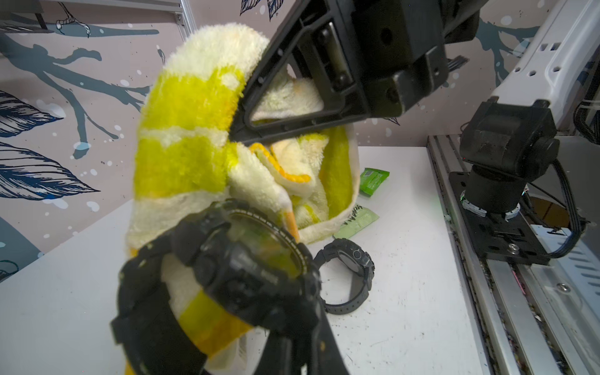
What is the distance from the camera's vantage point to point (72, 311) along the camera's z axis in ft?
0.98

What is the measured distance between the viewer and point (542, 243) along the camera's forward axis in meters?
0.28

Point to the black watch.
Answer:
[257, 260]

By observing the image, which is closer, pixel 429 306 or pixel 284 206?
pixel 284 206

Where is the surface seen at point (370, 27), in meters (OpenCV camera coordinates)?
(0.034, -0.069, 0.099)

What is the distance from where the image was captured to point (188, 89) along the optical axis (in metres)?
0.09

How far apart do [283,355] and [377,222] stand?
32.5 cm

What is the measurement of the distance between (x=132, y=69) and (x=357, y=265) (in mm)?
725

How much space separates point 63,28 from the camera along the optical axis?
1.477 feet

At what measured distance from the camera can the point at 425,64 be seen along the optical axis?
96 millimetres

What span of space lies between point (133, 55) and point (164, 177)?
69.5 cm

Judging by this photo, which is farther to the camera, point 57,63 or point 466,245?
point 57,63

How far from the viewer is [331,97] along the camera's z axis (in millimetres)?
119

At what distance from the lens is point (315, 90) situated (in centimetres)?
12.4

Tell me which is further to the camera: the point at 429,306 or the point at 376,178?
the point at 376,178

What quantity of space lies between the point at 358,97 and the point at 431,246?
27.6cm

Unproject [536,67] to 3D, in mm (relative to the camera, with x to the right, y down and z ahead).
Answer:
(284, -130, 250)

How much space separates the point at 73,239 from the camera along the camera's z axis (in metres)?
0.44
